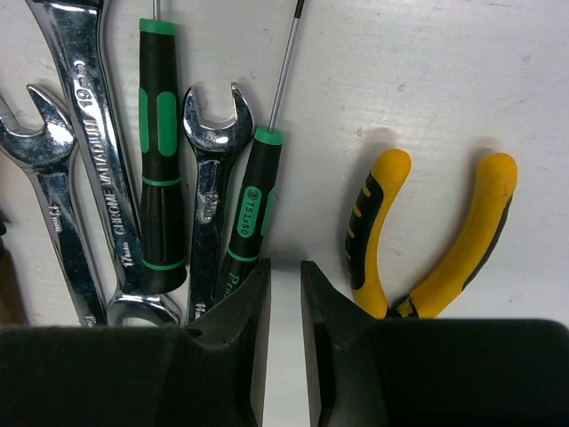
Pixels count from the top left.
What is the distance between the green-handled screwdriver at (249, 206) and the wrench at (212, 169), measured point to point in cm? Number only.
1.9
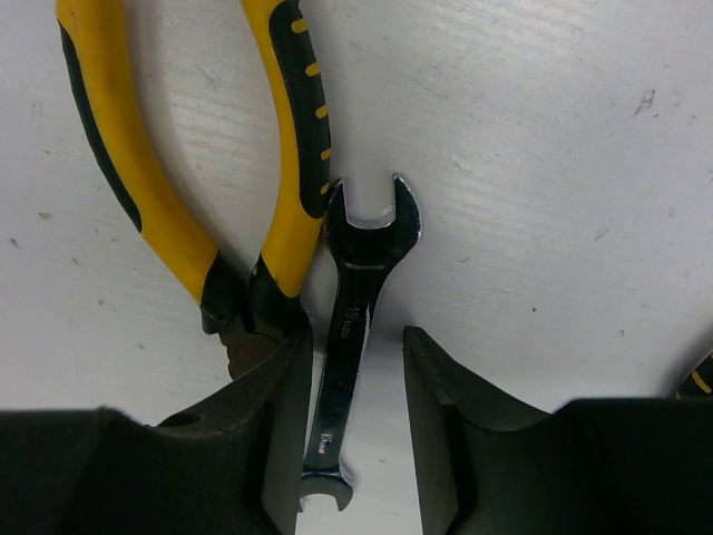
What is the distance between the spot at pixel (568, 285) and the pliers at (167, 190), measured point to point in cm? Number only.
12.3
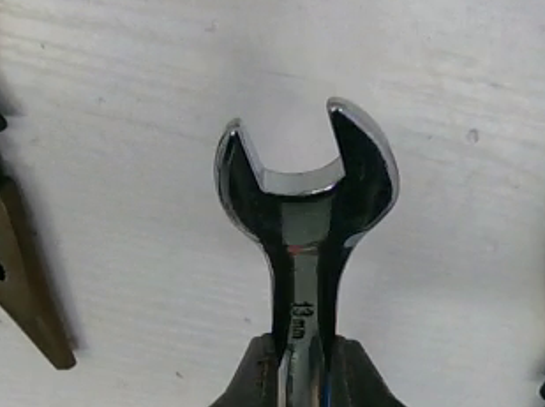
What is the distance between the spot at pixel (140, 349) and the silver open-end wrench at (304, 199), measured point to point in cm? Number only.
9.0
